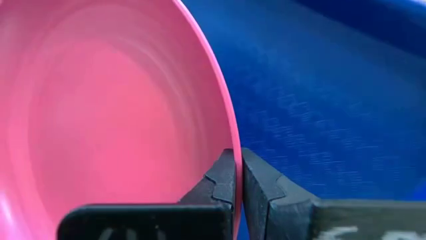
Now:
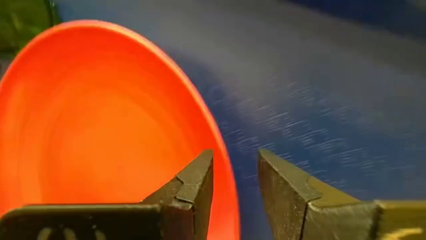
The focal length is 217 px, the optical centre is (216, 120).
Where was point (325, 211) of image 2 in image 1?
on the gripper
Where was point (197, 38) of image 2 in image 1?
[229, 27]
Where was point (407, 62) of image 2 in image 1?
[391, 67]
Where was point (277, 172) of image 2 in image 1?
on the gripper
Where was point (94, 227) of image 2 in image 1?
on the gripper
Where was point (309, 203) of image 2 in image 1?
on the gripper
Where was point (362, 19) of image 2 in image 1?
[362, 30]
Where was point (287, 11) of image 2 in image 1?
[305, 15]
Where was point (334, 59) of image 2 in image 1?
[336, 58]
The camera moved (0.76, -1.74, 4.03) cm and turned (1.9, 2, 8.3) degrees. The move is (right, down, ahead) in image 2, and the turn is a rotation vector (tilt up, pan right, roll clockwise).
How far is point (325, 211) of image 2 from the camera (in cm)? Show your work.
Match in image 1: it moves with the camera, so can't triangulate
Estimated depth ≈ 5.3 cm
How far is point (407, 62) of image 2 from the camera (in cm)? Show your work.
Match in image 1: (391, 67)
Lens distortion: small
With the camera's turn undone = (391, 67) rotated by (-1.9, -2, -8.3) degrees = (369, 53)
Parallax in x = 369 - 407 = -38 px
Pixels from centre = 369 - 216 = 153 px
Depth = (focal length · move right - pixels from centre · move ahead) / parallax = (217 · 0.76 - 153 · 4.03) / (-38) = (164.92 - 616.59) / (-38) = -451.67 / (-38) = 11.9 cm
